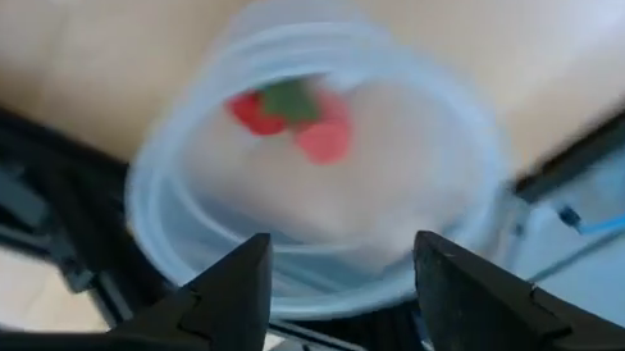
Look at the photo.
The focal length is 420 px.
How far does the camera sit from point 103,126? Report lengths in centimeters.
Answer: 19.1 cm
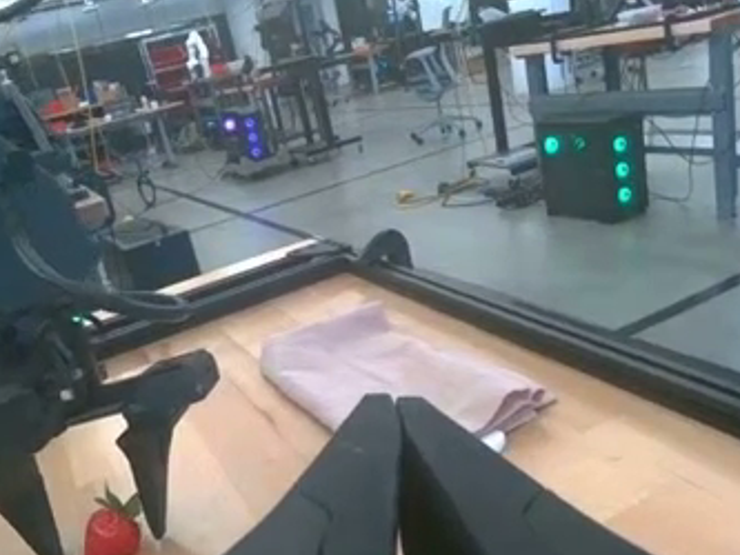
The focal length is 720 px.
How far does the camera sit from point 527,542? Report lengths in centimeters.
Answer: 6.4 cm
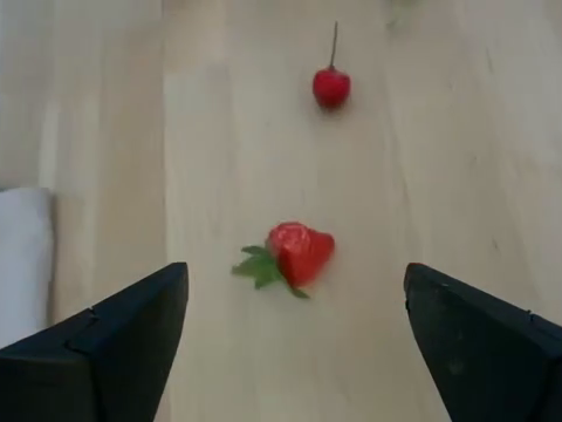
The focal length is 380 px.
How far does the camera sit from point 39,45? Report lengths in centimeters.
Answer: 28.9 cm
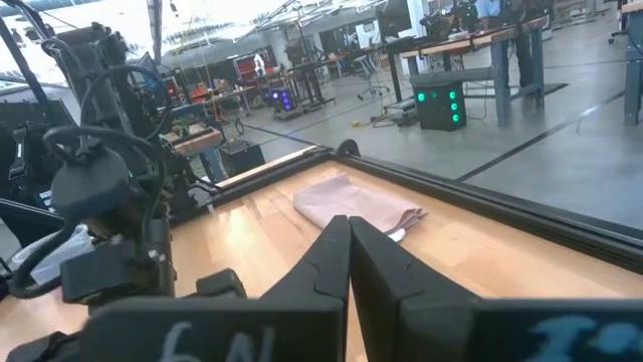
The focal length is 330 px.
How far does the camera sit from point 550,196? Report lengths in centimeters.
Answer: 199.1 cm
